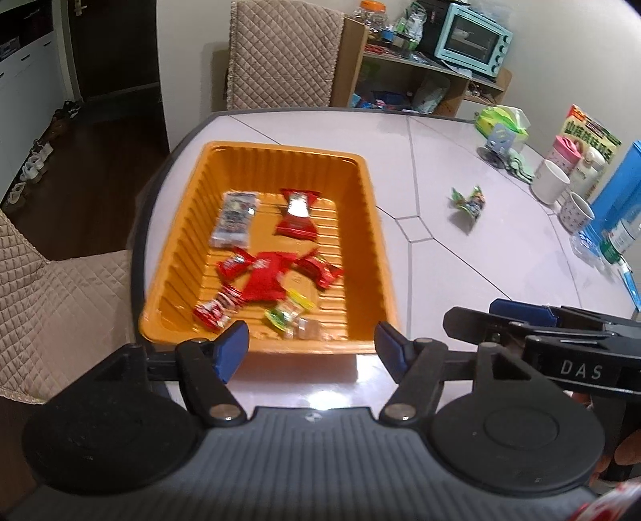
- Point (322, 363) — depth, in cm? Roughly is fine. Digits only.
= 28
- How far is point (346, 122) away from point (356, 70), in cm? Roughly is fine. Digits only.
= 54
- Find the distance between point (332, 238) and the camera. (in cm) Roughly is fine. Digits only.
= 38
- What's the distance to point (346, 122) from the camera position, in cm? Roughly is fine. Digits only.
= 60
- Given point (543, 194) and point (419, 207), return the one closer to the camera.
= point (419, 207)
